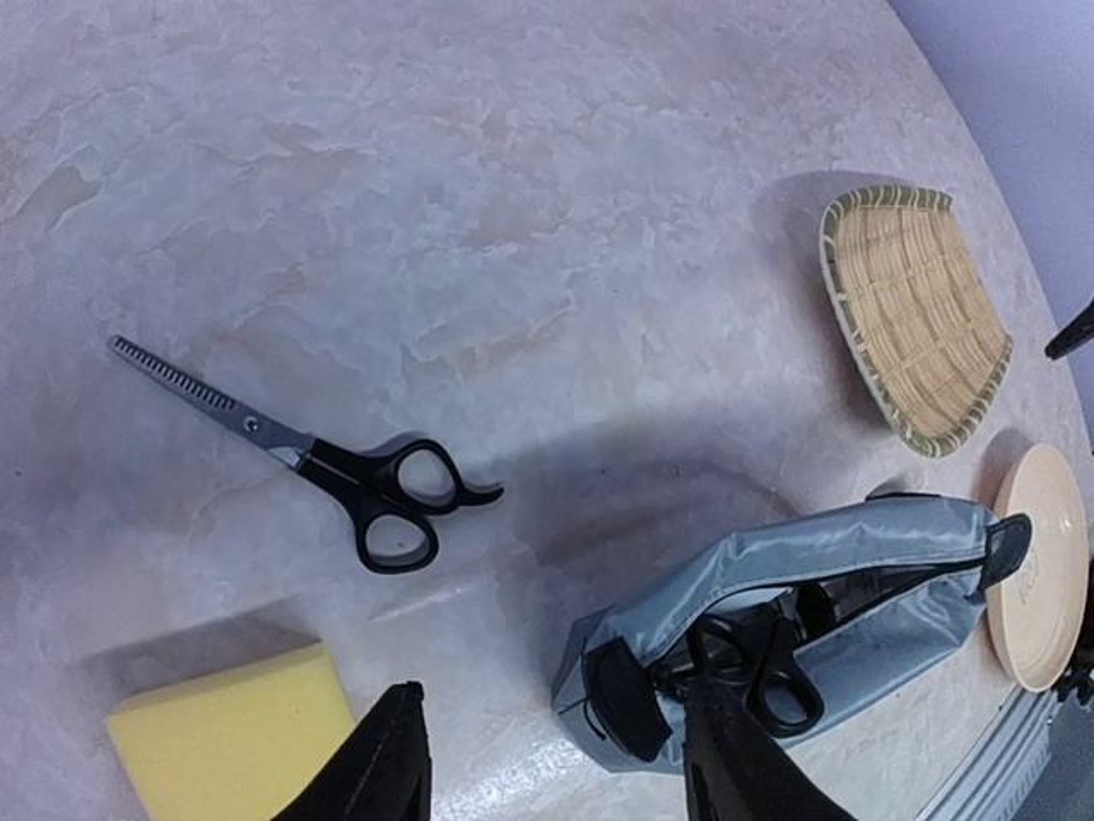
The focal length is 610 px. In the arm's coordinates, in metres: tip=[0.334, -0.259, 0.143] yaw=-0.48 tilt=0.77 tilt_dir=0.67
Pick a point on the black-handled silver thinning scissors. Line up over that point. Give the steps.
Black-handled silver thinning scissors: at (366, 486)
Going straight down, the gripper lands at: (423, 625)
Offset right in the picture ≈ -0.023 m
Offset up in the picture ≈ 0.052 m
Picture right, in the arm's axes = (cos(yaw), sin(yaw)) = (cos(-0.48), sin(-0.48)) = (0.887, -0.462)
Picture up, in the arm's axes = (-sin(yaw), cos(yaw)) = (0.462, 0.887)
Move = offset right × picture right + offset up × picture up = -0.023 × (0.887, -0.462) + 0.052 × (0.462, 0.887) = (0.004, 0.057) m
New position = tip + move = (0.334, -0.259) + (0.004, 0.057) = (0.338, -0.202) m
Length of the move = √(0.004² + 0.057²) = 0.057 m
Already lined up (within 0.02 m)? 0.057 ≥ 0.02, so no
